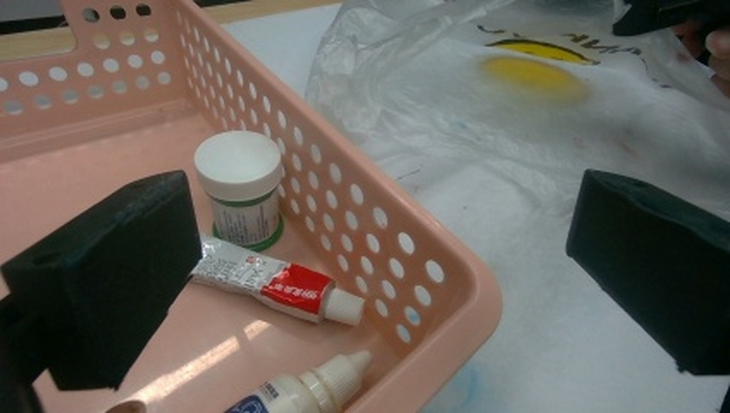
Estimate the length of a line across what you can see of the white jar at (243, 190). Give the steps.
Actual size ≈ 3.2 cm
Endpoints: (206, 192), (277, 190)
Size in pixels = √((277 − 206)² + (192 − 190)²) = 71 px
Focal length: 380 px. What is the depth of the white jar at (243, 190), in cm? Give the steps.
Depth = focal length × actual size ÷ size in pixels = 380 × 3.2 ÷ 71 = 17.1 cm
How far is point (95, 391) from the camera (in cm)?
15.3
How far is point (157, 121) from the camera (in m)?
0.275
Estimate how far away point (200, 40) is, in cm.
23.1
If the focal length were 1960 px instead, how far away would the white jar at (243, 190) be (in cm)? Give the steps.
Depth = focal length × actual size ÷ size in pixels = 1960 × 3.2 ÷ 71 = 88.3 cm
